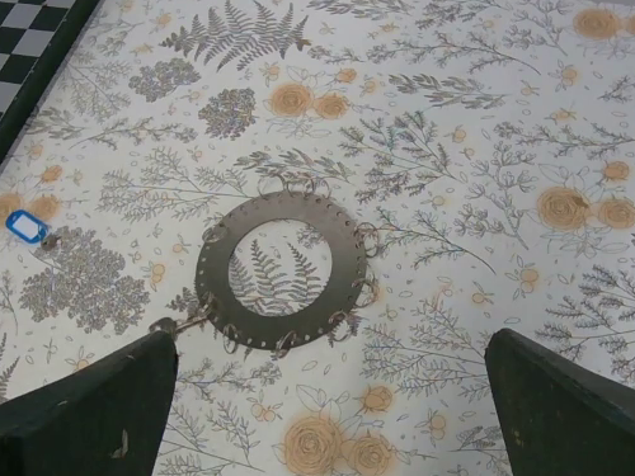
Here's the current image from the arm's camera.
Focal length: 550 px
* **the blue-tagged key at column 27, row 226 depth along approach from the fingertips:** 26.9 centimeters
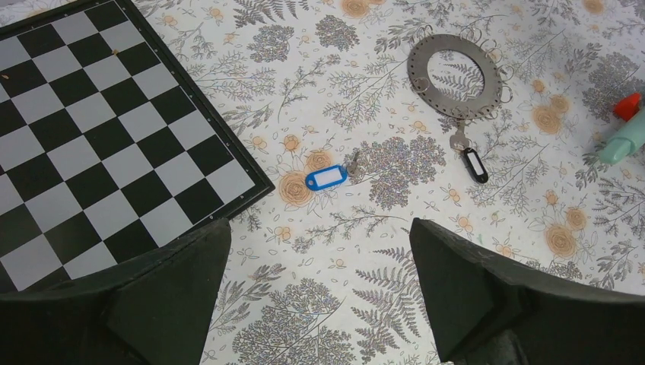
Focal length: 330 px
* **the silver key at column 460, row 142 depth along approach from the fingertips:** 23.0 centimeters
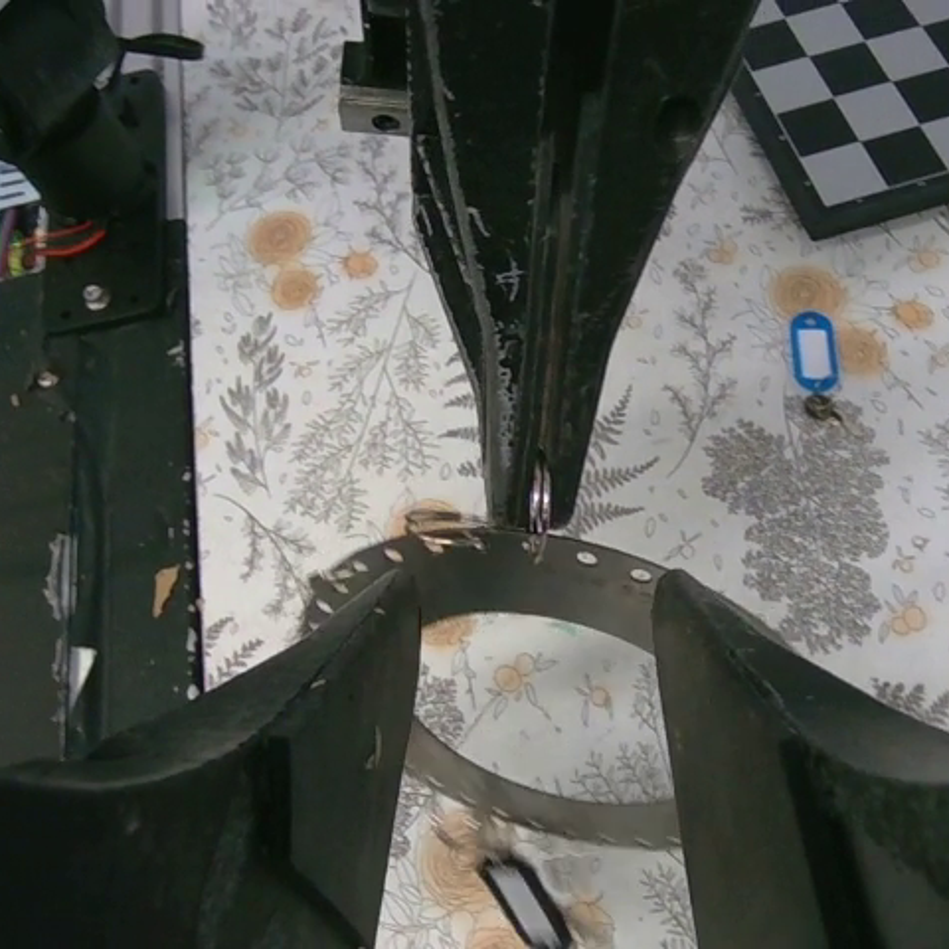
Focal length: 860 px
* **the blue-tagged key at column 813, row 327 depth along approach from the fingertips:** 26.8 centimeters
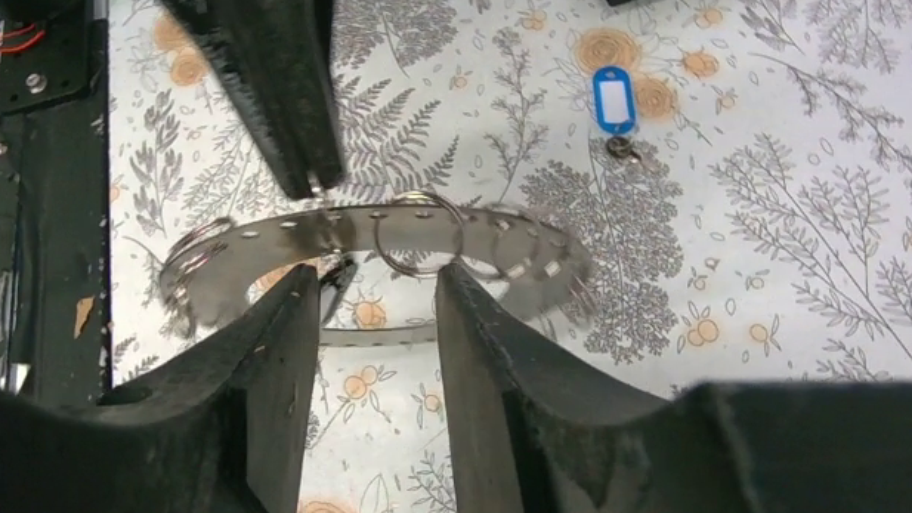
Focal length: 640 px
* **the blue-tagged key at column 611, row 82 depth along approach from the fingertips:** 22.4 centimeters
